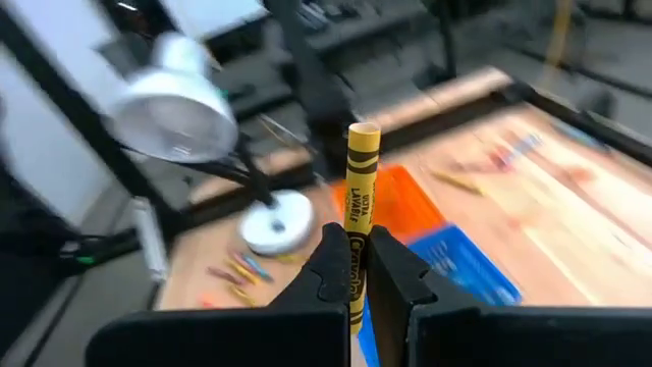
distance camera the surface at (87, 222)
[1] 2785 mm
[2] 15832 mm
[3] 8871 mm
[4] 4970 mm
1
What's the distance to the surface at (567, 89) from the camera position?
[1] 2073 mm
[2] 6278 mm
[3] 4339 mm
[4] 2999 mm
1
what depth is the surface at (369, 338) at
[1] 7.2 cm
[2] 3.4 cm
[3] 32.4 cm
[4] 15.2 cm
3
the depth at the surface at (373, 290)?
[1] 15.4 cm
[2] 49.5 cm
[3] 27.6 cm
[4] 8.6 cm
4
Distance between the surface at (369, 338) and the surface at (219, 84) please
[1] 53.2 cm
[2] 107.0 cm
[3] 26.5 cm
2
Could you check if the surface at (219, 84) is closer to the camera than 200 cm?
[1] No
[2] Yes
2
